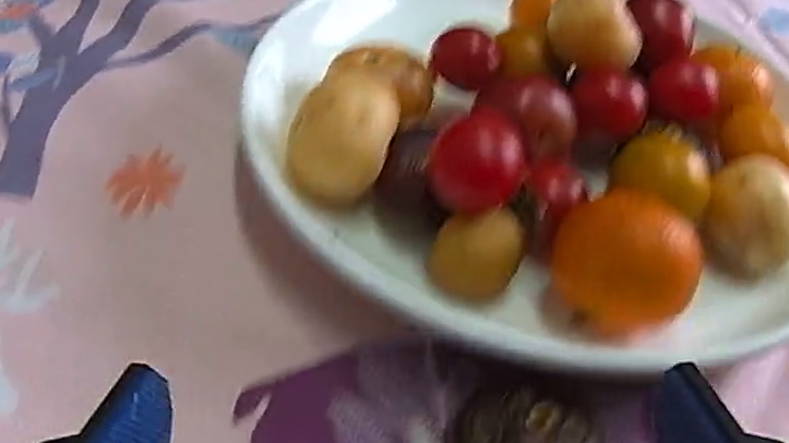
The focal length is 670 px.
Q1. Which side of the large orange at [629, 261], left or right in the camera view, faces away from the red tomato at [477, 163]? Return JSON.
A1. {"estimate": "right"}

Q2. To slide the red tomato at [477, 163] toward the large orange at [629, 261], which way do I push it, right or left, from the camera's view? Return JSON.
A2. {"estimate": "right"}

